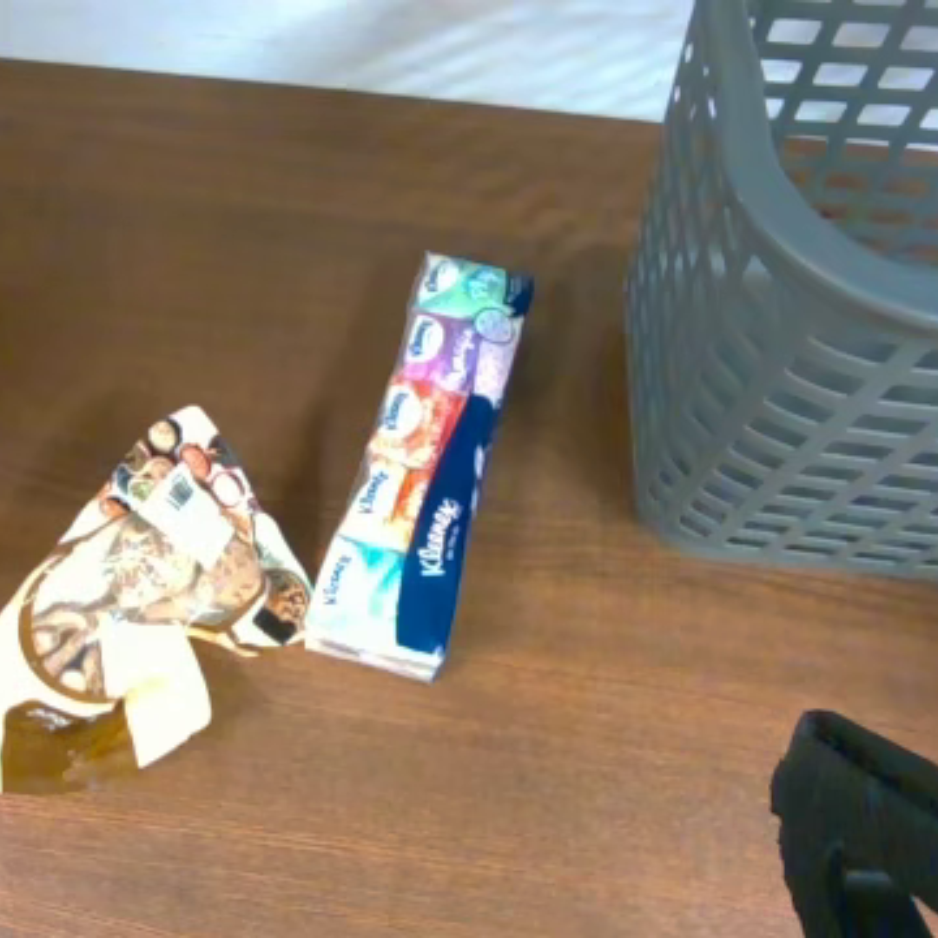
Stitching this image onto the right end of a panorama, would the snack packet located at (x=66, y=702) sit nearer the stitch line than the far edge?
yes
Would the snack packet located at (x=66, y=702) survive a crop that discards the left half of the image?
no
